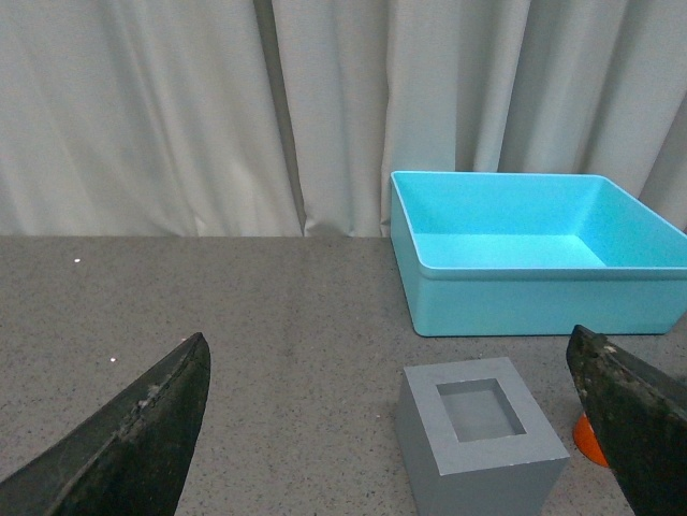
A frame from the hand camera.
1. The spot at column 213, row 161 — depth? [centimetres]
59.9
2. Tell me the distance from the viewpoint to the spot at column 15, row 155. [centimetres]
57.1
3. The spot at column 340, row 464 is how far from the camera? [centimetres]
35.3
